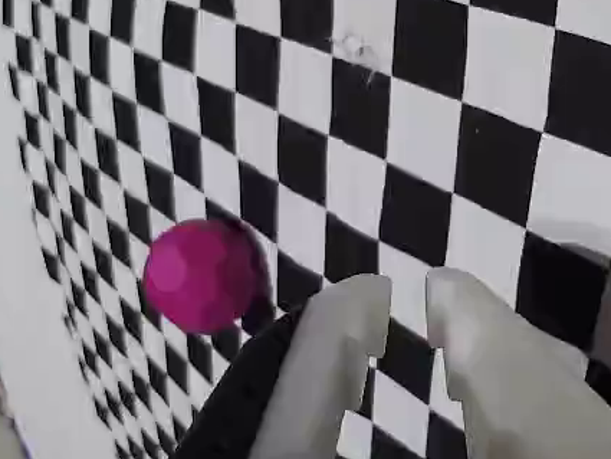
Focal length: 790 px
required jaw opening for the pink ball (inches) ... 1.2
